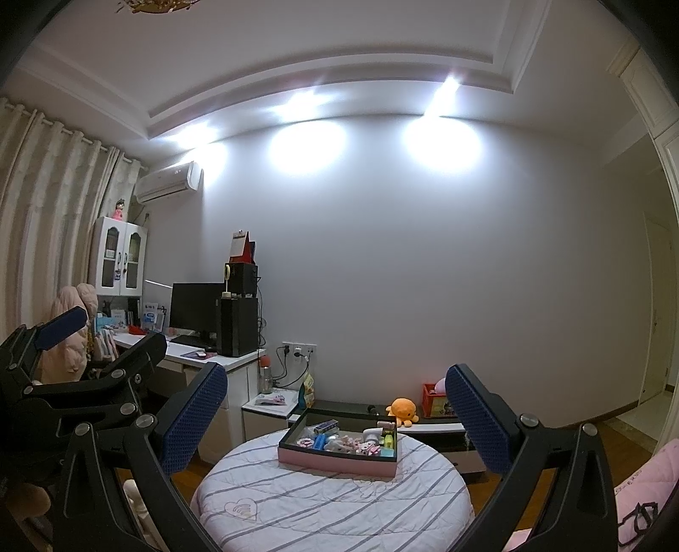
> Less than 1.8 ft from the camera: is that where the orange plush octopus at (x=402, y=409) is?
Nope
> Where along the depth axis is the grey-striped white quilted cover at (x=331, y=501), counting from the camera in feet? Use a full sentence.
The distance from the camera to the grey-striped white quilted cover at (x=331, y=501) comes out to 1.3 ft.
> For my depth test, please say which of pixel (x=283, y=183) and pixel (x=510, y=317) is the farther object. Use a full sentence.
Comparing pixel (x=283, y=183) with pixel (x=510, y=317), the object at greater depth is pixel (x=283, y=183).
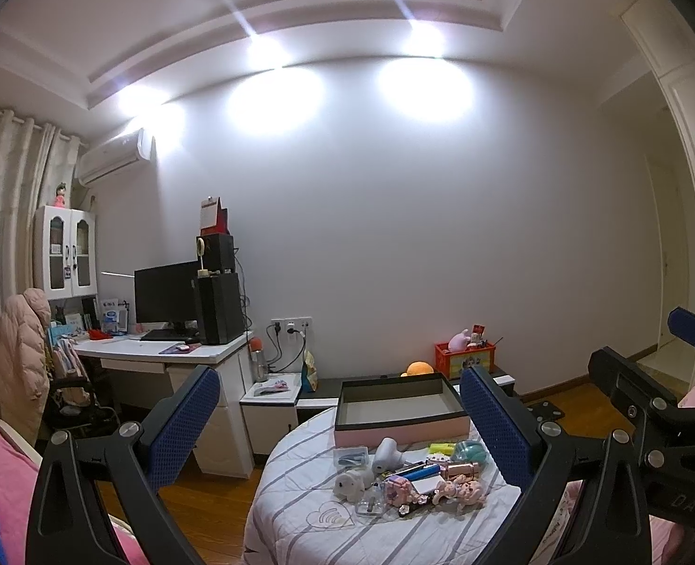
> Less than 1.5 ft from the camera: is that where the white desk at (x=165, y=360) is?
Nope
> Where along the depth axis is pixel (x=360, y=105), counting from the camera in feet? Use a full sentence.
The distance from the camera to pixel (x=360, y=105) comes out to 5.4 ft.
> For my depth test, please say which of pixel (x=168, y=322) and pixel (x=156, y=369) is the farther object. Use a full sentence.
Comparing pixel (x=168, y=322) with pixel (x=156, y=369), the object at greater depth is pixel (x=168, y=322).
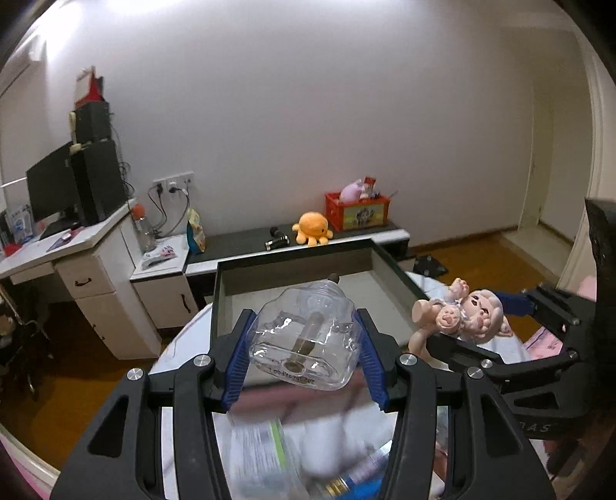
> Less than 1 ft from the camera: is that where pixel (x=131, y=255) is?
Nope
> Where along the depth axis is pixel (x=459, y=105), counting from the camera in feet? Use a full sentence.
The distance from the camera to pixel (x=459, y=105) comes out to 4.1 ft.
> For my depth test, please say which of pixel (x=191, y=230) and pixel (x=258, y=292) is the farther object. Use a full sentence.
Comparing pixel (x=191, y=230) with pixel (x=258, y=292), the object at greater depth is pixel (x=191, y=230).
